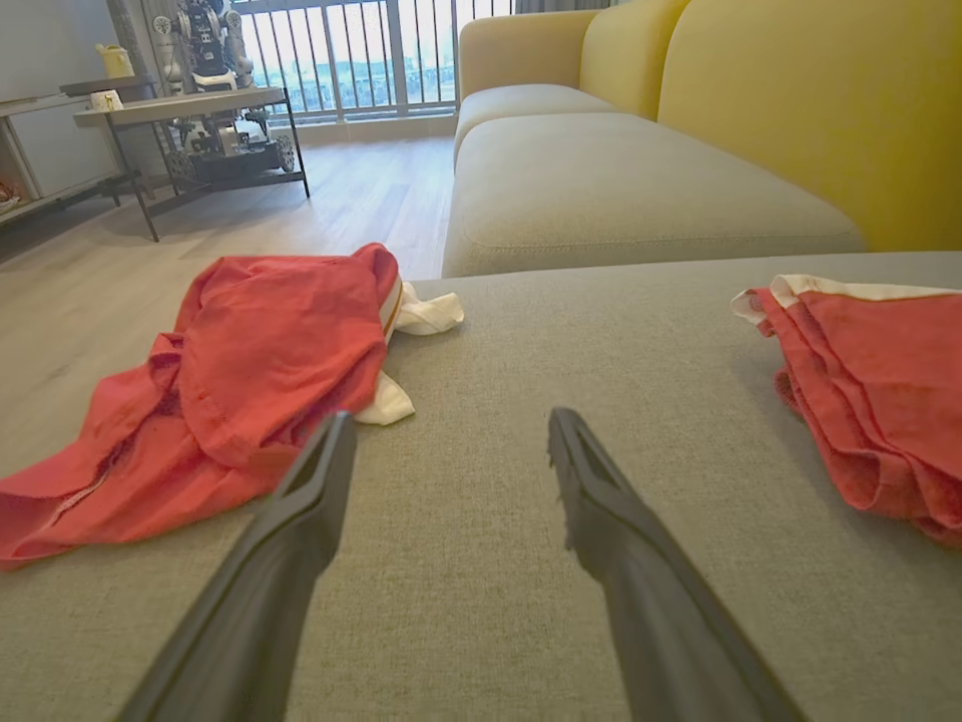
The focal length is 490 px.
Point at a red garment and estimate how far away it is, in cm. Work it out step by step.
Pixel: (201, 419)
Opposite edges: (36, 559), (385, 249)
Apparent span = sqrt((385 - 36)^2 + (559 - 249)^2) = 467 px
Actual span: about 26.3 cm
Depth = focal length * actual span / apparent span = 490 * 26.3 / 467 = 27.6 cm
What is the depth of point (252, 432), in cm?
24.7
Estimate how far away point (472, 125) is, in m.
1.54
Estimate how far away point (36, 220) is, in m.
2.21
